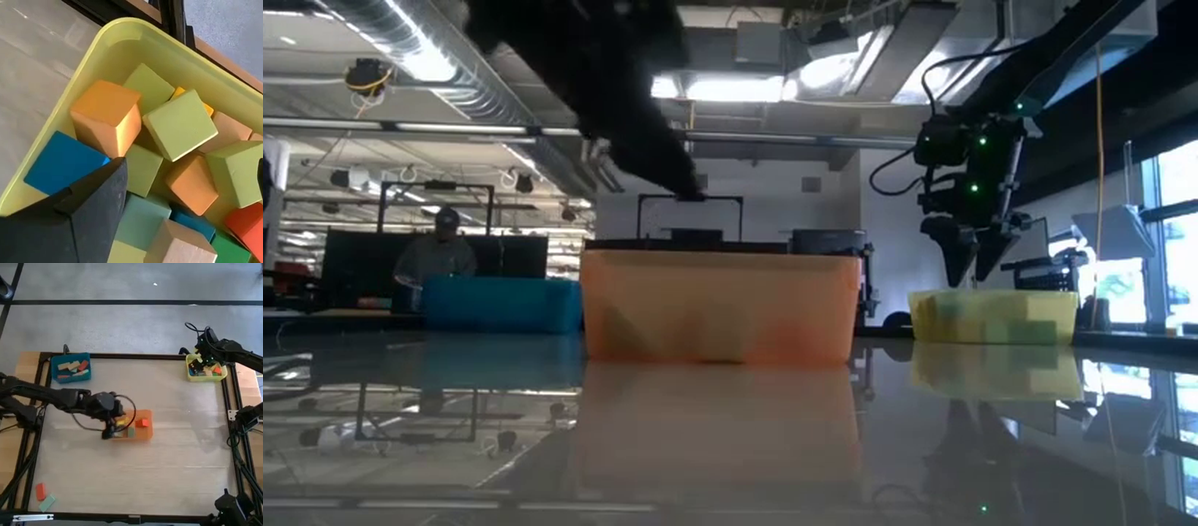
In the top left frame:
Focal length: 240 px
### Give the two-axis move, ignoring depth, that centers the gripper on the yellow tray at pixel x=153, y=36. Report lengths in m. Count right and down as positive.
[-0.018, -0.059]

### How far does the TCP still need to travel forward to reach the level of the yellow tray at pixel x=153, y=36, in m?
0.041

